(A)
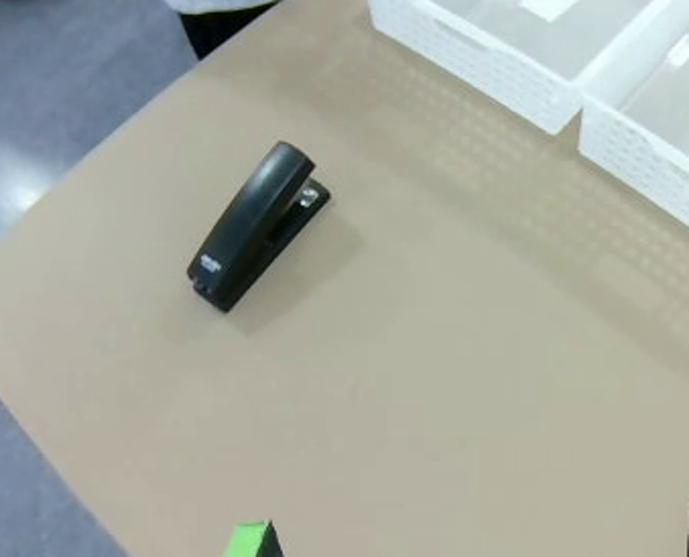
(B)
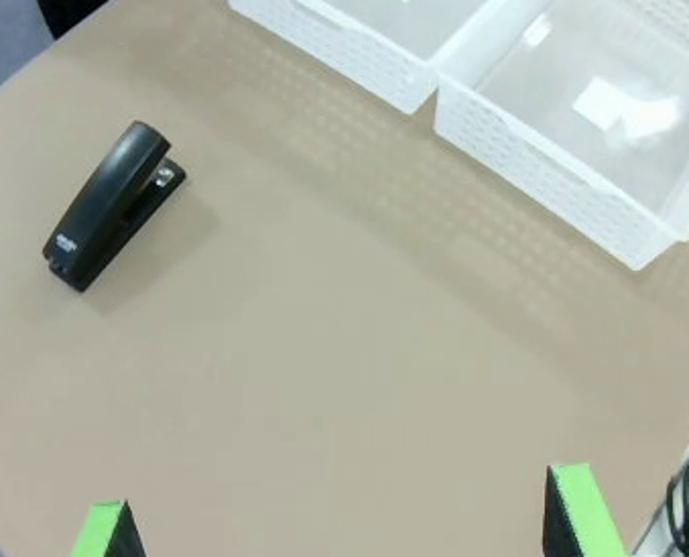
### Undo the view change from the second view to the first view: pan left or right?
Right

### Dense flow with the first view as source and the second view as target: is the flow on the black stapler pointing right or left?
Left

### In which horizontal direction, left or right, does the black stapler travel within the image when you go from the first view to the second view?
Left

